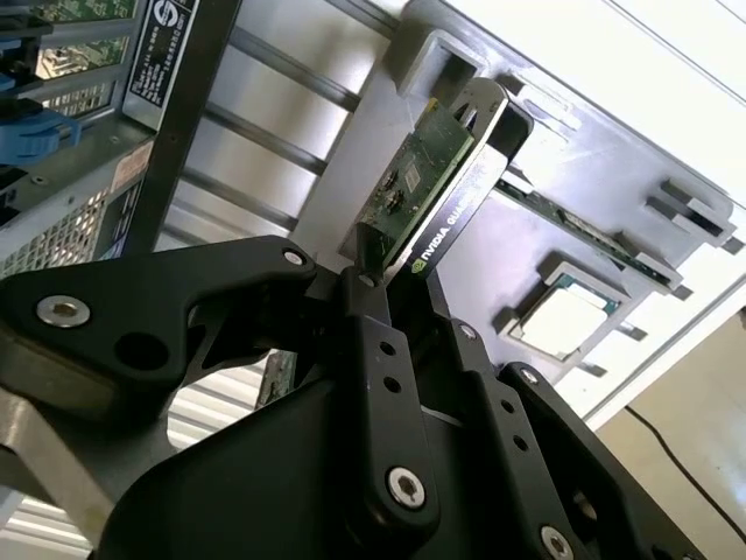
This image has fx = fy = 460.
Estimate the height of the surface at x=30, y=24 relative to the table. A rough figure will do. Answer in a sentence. Its height is 135 mm.
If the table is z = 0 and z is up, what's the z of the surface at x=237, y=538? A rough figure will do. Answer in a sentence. Its height is 222 mm.
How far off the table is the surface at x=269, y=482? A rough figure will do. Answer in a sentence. Its height is 213 mm.
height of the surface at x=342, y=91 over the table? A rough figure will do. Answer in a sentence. Its height is 0 mm.
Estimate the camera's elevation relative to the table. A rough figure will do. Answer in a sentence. It's 251 mm up.
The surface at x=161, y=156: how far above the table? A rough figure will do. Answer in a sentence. Its height is 19 mm.
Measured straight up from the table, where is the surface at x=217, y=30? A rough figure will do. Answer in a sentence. Its height is 16 mm.
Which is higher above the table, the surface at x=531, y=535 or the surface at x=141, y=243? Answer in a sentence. It's the surface at x=531, y=535.
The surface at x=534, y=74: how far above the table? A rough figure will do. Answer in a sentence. Its height is 0 mm.
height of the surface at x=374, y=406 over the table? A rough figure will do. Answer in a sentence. Its height is 200 mm.
